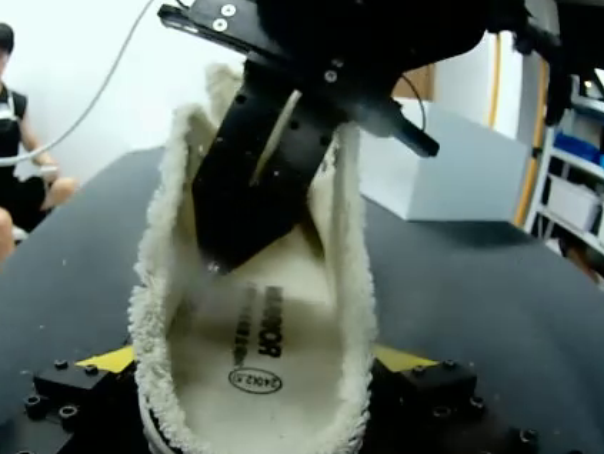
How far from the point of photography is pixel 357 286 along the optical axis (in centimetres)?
9.4

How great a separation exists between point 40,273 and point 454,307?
28.8 centimetres

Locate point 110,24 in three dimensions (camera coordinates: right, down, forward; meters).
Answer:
(-0.881, -1.022, 1.014)

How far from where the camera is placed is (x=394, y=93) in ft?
4.69

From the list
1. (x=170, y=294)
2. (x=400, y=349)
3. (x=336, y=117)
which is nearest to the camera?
(x=170, y=294)

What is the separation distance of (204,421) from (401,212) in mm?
331

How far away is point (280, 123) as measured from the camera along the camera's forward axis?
11.7 cm

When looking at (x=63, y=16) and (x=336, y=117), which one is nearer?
(x=336, y=117)

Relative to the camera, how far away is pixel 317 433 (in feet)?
0.21

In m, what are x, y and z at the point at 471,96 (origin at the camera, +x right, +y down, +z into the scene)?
(0.904, -0.671, 1.288)

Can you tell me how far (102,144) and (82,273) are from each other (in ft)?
4.80

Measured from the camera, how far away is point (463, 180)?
36.9 centimetres

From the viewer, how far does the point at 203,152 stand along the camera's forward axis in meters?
0.12

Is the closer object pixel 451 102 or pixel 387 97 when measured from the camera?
pixel 387 97

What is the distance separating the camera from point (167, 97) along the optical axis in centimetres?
127.0

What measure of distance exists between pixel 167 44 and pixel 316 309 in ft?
4.98

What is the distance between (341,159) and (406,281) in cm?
13.7

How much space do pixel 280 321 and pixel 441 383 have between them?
70 mm

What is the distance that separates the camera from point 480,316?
183 millimetres

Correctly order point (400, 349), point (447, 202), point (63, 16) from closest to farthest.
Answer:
point (400, 349) → point (447, 202) → point (63, 16)

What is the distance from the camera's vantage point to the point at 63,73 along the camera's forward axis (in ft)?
3.36

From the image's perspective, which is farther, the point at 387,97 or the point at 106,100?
the point at 106,100

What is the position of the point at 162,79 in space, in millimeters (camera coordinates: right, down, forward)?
(-646, -728, 1222)
